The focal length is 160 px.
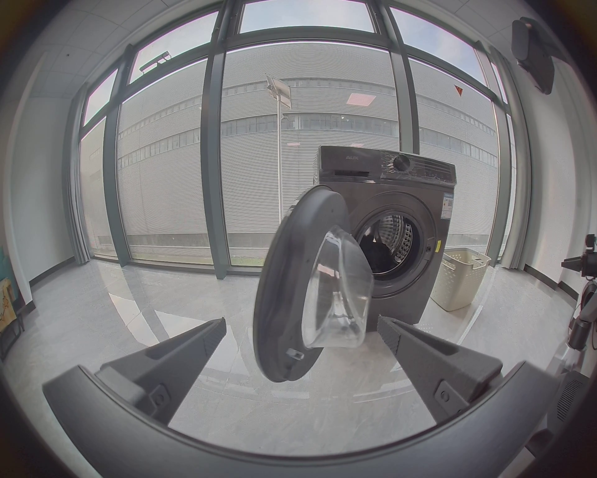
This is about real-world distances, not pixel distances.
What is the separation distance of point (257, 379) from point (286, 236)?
2.132 ft

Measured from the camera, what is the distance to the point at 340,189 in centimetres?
51.5

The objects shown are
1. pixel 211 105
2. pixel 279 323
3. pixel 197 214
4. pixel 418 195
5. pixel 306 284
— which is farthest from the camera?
pixel 197 214

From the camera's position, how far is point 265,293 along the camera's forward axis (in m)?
0.183

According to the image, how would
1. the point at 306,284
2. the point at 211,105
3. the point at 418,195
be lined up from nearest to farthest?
the point at 306,284 < the point at 418,195 < the point at 211,105

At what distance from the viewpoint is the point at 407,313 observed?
66.9 cm

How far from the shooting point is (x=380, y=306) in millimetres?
655

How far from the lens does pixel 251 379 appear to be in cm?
49.7

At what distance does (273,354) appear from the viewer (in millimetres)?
189

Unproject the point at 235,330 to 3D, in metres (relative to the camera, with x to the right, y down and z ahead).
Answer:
(-0.324, 0.484, 0.746)

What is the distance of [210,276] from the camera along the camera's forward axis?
1.280 metres

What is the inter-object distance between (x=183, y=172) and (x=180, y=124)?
0.425 m

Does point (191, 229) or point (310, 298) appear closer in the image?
point (310, 298)

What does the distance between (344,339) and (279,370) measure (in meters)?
0.125

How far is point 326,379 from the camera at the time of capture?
50.3cm

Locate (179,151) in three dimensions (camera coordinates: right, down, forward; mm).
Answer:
(-976, -724, 1052)

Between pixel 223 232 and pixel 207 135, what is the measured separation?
0.735 meters

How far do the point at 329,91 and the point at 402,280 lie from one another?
1.300 metres

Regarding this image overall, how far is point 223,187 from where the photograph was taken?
3.805 feet

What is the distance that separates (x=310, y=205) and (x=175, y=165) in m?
1.464

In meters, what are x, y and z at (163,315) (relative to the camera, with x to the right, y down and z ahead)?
(-0.842, 0.485, 0.769)

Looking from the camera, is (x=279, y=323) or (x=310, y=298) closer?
(x=279, y=323)

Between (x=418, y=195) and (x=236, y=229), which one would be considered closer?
(x=418, y=195)
